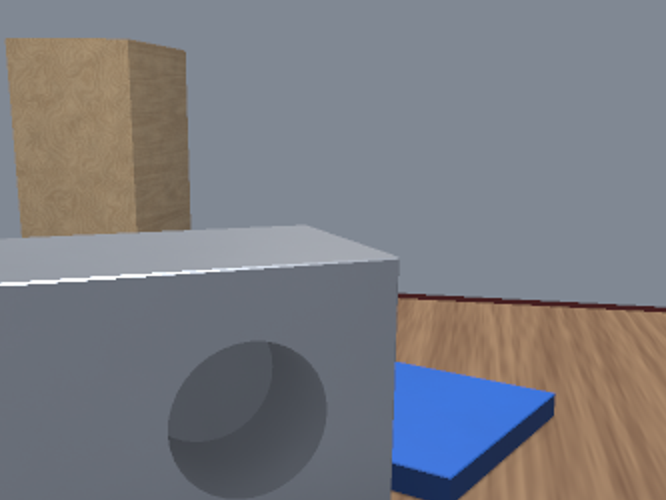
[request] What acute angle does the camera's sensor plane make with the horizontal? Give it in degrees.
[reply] 80°.
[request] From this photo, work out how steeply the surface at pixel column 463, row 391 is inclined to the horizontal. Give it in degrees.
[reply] 0°.
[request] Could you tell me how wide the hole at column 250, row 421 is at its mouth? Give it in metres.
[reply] 0.042 m.
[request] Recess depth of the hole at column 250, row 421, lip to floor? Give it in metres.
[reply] 0.041 m.
